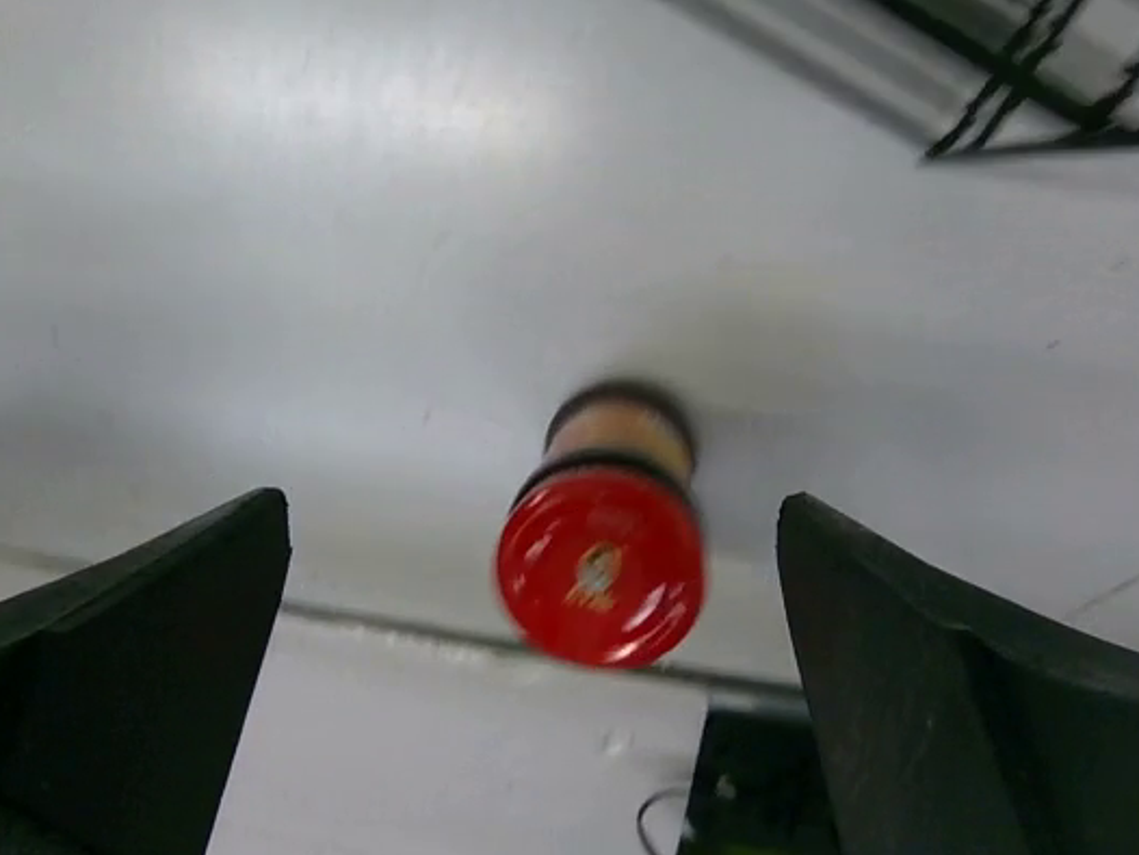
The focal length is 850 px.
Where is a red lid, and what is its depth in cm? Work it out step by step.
Position in the image: (598, 555)
Endpoints: (496, 566), (700, 566)
Span in pixels = 700 - 496 = 204 px
Real span ≈ 6.3 cm
Depth = focal length · real span / span in pixels = 850 · 6.3 / 204 = 26.2 cm
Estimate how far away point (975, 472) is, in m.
0.372
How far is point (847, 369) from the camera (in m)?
0.366
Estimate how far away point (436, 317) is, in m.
0.382
